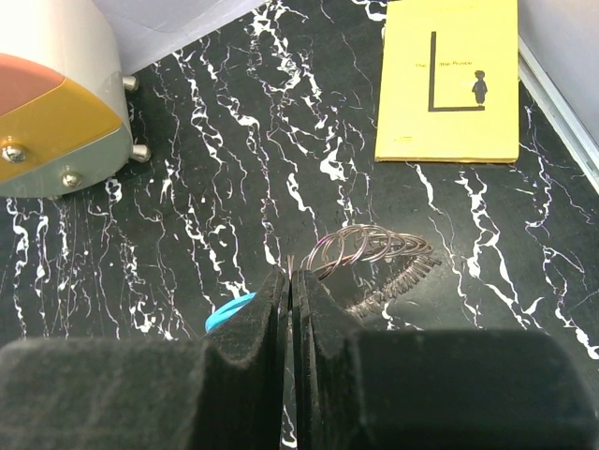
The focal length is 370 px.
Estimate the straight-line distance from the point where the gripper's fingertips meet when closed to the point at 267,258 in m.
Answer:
0.295

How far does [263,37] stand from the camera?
0.526 m

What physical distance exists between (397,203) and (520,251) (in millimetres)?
134

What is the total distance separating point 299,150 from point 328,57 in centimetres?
13.7

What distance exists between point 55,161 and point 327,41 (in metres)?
0.378

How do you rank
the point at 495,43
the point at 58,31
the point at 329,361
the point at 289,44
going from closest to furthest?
the point at 329,361 → the point at 58,31 → the point at 495,43 → the point at 289,44

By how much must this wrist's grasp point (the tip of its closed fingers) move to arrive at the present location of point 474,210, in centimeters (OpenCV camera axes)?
(19.5, -3.6, 24.5)

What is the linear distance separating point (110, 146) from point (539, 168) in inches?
19.40

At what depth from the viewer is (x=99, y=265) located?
0.502 meters

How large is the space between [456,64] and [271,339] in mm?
443

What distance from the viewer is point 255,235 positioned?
1.486ft

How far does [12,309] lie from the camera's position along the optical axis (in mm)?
521

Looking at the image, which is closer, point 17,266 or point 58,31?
point 58,31

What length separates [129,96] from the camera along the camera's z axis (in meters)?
0.566

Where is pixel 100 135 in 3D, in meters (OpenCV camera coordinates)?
(-0.233, -0.108, 0.427)

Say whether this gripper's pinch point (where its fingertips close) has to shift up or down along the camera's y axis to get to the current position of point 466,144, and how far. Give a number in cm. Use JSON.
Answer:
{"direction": "up", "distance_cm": 10.8}

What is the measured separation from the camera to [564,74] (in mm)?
400

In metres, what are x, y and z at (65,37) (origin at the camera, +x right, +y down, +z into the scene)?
(-0.244, -0.199, 0.379)

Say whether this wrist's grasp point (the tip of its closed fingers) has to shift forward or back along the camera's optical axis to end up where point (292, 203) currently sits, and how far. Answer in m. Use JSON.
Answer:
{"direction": "forward", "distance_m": 0.302}

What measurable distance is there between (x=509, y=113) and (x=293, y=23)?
1.028 feet

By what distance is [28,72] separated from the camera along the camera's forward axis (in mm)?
332

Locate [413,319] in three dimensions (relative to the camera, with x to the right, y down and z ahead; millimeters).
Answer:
(118, 95, 384)

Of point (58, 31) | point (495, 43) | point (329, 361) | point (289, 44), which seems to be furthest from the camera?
point (289, 44)

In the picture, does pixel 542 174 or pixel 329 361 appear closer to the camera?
pixel 329 361

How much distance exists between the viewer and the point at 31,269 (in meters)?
0.531

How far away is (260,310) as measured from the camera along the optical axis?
0.098 meters

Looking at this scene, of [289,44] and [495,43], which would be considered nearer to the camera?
[495,43]
